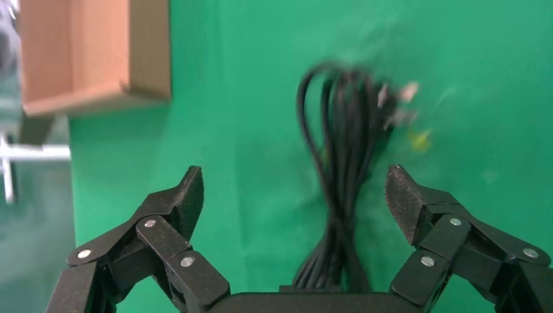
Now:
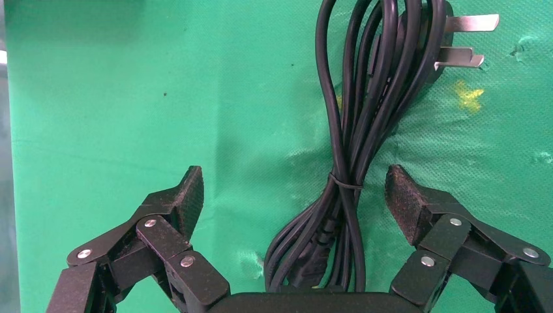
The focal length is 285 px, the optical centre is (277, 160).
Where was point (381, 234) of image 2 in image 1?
[381, 259]
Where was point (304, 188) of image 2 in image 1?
[311, 230]
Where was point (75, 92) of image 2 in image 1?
[122, 177]
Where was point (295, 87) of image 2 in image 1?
[291, 150]
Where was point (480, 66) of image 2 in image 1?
[419, 116]
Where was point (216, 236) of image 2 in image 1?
[247, 281]
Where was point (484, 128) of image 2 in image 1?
[437, 161]
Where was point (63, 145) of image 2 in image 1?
[115, 222]
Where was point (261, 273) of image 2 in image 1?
hidden
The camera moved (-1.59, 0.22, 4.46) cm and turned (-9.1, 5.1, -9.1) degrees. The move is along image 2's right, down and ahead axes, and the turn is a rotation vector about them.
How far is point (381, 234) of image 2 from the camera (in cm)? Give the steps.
In image 1: (381, 259)
Lens distortion: small
Corrected for the turn = (381, 259) rotated by (9.1, -5.1, 9.1) degrees = (337, 221)
Disparity in x = 337 - 381 = -44 px
Pixels from centre = 337 - 277 = 60 px
Depth = (focal length · move right - pixels from centre · move ahead) / disparity = (285 · (-1.59) - 60 · 4.46) / (-44) = (-453.15 - 267.6) / (-44) = -720.75 / (-44) = 16.4 cm
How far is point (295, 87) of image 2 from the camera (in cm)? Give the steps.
In image 1: (291, 150)
Lens distortion: small
Corrected for the turn = (291, 150) rotated by (9.1, -5.1, 9.1) degrees = (271, 105)
Disparity in x = 271 - 295 = -24 px
Pixels from centre = 271 - 277 = -6 px
Depth = (focal length · move right - pixels from centre · move ahead) / disparity = (285 · (-1.59) - (-6) · 4.46) / (-24) = (-453.15 - (-26.76)) / (-24) = -426.39 / (-24) = 17.8 cm
